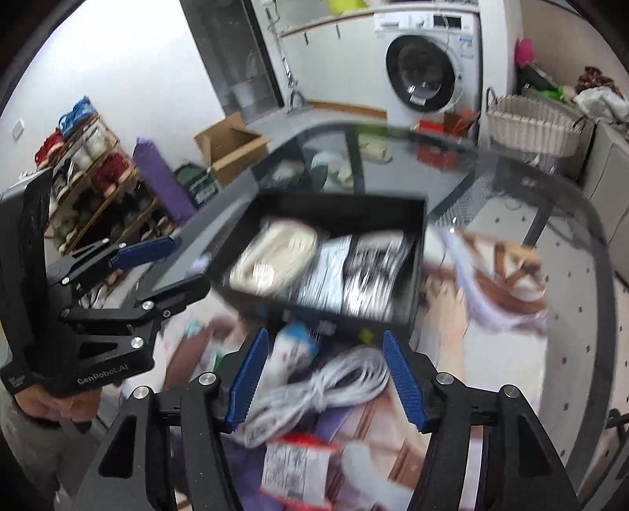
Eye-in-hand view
### The silver printed pouch at (x=374, y=267) is how far from the camera (centimeters)?
20.5

### Distance of the red-topped packet at (x=294, y=468) from the lens (centimeters)?
14.5

### Say which is nearer to the lens: the spot at pixel (x=428, y=138) or the black bin at (x=416, y=219).
black bin at (x=416, y=219)

### From where this photo was taken, how far away is the spot at pixel (x=241, y=136) (centimeters)?
118.4

### please estimate depth for the spot at pixel (x=168, y=140)
Measure in centimeters.
105.9

### Which sits in front relative to the camera, the spot at pixel (x=376, y=445) or the spot at pixel (x=388, y=74)?
spot at pixel (x=376, y=445)

